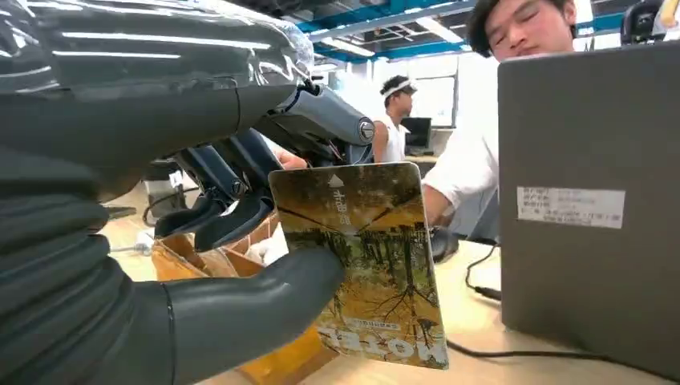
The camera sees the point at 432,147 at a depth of two hundred seventy-four centimetres.
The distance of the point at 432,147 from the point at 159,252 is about two hundred fifty-nine centimetres.
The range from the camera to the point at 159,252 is thirty-four centimetres.
